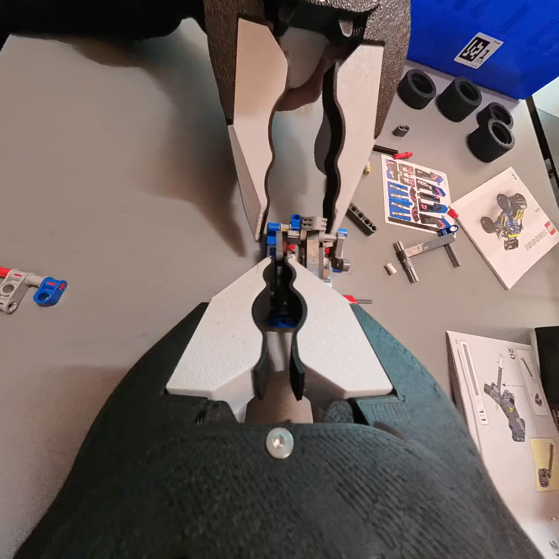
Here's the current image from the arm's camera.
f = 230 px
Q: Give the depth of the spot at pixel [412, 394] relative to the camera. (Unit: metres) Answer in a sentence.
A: The estimated depth of the spot at pixel [412, 394] from the camera is 0.063m.
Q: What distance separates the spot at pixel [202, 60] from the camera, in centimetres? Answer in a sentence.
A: The distance from the camera to the spot at pixel [202, 60] is 20.9cm.
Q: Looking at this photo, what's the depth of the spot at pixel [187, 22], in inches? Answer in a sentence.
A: The camera is separated from the spot at pixel [187, 22] by 8.5in.
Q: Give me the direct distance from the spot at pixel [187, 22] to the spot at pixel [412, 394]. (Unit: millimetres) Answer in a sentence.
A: The spot at pixel [187, 22] and the spot at pixel [412, 394] sit about 330mm from each other.
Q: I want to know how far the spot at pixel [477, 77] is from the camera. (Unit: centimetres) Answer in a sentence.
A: The spot at pixel [477, 77] sits 31.9cm from the camera.
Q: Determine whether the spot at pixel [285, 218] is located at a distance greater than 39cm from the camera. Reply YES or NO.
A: NO
